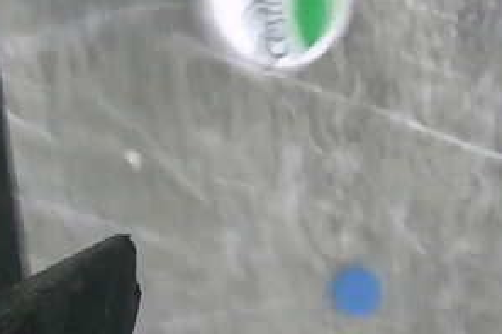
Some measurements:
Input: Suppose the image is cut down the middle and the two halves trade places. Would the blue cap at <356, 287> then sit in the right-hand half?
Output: No.
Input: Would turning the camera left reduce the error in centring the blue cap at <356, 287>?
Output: No.
